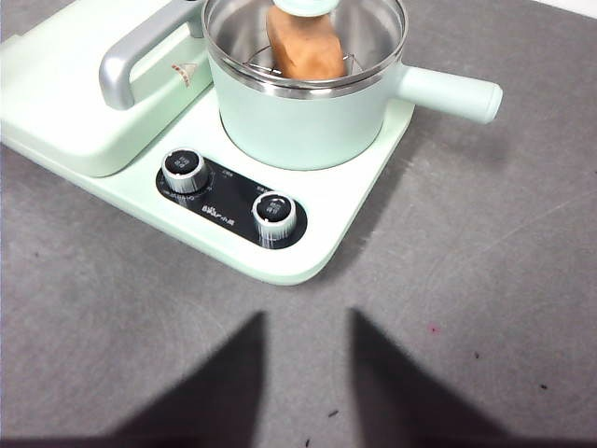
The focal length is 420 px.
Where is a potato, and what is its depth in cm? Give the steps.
Pixel: (304, 49)
Endpoints: (270, 42), (340, 42)
Size in pixels = 340 − 270 = 70 px
Real size ≈ 5.7 cm
Depth = focal length × real size / size in pixels = 420 × 5.7 / 70 = 34.2 cm
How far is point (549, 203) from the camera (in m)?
0.42
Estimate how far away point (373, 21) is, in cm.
35.6
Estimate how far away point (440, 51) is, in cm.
53.8
